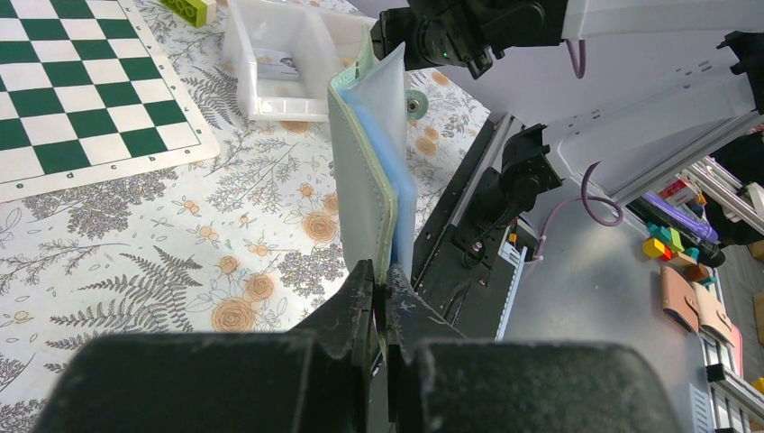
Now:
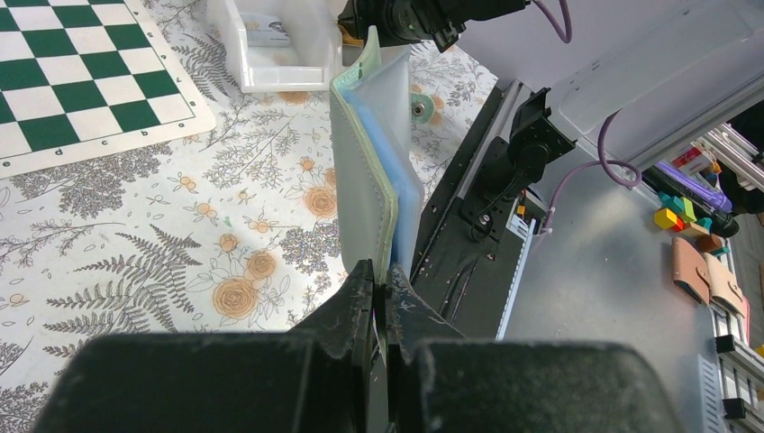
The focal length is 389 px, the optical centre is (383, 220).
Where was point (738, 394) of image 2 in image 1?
[730, 424]
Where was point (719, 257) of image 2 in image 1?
[707, 286]
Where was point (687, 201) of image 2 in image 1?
[674, 231]
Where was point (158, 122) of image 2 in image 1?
[165, 148]
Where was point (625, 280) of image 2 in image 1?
[615, 307]
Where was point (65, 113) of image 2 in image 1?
[78, 138]
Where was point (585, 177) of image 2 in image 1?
[574, 208]
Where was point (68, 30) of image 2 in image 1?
[85, 62]
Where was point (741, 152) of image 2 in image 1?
[725, 184]
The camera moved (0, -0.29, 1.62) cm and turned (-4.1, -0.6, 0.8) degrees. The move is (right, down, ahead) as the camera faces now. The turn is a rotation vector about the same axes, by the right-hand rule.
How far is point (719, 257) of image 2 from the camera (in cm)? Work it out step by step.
Same point in image 1: (707, 286)
Lens distortion: small
With the camera's turn undone = (707, 286) rotated by (4.1, 0.6, -0.8) degrees = (712, 254)
Disparity in x = 712 - 719 = -7 px, too small to triangulate
Estimated depth ≈ 76.5 cm
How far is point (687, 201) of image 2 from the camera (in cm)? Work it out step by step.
Same point in image 1: (674, 231)
Lens distortion: small
With the camera's turn undone = (674, 231) rotated by (4.1, 0.6, -0.8) degrees = (681, 199)
Disparity in x = 681 - 687 = -6 px, too small to triangulate
Estimated depth ≈ 77.2 cm
